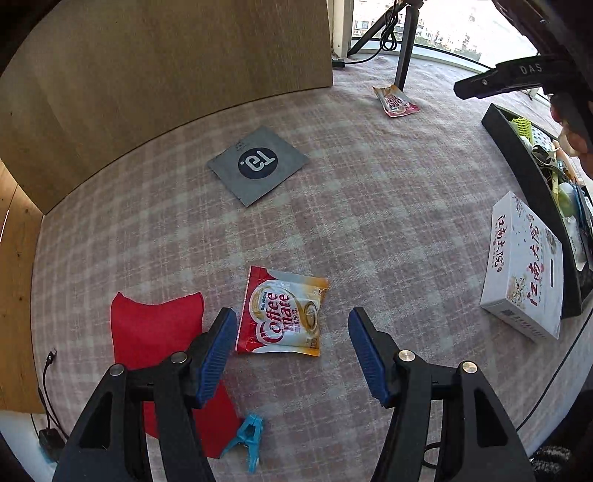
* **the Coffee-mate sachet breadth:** 55 millimetres.
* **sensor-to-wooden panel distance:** 173 millimetres.
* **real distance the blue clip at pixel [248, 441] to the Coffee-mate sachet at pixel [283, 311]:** 100 millimetres.
